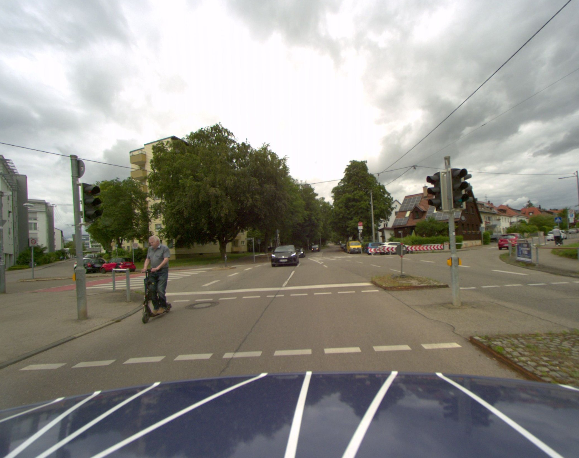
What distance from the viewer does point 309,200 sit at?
57.9 m

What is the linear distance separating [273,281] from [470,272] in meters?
9.27

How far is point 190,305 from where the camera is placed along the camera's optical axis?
772 centimetres

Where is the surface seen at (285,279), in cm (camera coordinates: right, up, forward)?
(-14, -230, 1139)

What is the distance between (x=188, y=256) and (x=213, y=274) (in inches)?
1217

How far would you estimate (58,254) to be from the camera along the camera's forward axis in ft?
269

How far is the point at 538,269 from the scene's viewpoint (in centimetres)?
1009

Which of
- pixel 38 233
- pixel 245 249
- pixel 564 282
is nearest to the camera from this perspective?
pixel 564 282

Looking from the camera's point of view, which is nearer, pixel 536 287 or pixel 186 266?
pixel 536 287

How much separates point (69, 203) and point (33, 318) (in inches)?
132

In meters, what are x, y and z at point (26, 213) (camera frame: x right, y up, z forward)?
(-53.10, 2.95, 56.35)

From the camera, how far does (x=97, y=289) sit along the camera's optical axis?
1318 cm

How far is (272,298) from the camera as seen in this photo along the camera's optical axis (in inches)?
304

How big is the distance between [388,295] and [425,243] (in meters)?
29.6

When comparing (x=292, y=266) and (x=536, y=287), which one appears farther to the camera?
(x=292, y=266)

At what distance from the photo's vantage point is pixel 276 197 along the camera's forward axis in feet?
114

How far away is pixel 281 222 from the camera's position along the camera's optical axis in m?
44.2

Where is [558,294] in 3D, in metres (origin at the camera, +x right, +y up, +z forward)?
(7.48, -1.81, 6.34)

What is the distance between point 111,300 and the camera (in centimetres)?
867

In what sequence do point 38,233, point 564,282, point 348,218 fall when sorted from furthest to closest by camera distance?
point 38,233, point 348,218, point 564,282

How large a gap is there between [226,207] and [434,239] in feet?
87.4

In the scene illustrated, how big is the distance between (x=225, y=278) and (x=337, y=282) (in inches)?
249

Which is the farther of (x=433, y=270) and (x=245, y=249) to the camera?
(x=245, y=249)
